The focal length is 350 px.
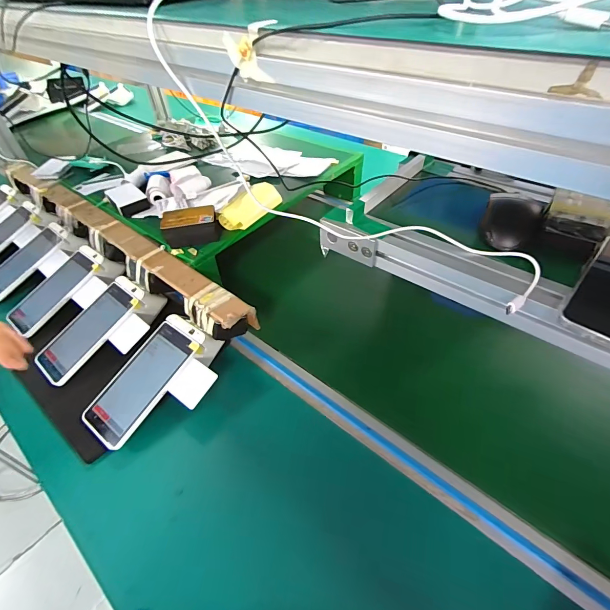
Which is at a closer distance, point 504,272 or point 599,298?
point 504,272

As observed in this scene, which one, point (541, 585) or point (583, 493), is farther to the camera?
point (583, 493)

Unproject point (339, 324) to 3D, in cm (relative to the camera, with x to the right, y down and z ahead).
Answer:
(8.4, 4.8, 86.3)

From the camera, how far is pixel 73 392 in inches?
19.96

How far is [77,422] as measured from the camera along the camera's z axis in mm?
475

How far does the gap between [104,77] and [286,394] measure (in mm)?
1693

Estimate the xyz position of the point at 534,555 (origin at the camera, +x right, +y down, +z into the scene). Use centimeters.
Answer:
(23.5, 25.7, 36.5)

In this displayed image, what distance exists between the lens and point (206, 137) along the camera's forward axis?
0.894 metres

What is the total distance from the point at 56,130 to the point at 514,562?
2.075 m

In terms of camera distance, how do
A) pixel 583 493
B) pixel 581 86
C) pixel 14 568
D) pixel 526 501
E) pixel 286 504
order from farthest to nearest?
pixel 14 568 > pixel 526 501 > pixel 583 493 > pixel 286 504 > pixel 581 86

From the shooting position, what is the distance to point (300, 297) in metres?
0.849

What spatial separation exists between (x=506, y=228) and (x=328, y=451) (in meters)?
0.350

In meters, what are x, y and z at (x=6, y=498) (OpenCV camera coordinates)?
(-0.995, 0.642, 1.158)

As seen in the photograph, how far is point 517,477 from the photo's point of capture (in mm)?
651

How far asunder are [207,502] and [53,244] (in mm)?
599

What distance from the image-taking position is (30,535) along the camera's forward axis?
1.176 metres

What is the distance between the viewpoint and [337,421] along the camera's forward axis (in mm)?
483

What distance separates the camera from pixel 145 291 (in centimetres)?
57.8

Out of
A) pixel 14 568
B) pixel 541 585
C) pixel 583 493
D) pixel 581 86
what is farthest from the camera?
pixel 14 568

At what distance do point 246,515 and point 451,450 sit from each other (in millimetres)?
478

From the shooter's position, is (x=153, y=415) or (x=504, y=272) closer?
(x=504, y=272)

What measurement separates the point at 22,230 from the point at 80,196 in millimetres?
166

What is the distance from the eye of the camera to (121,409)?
1.532 feet
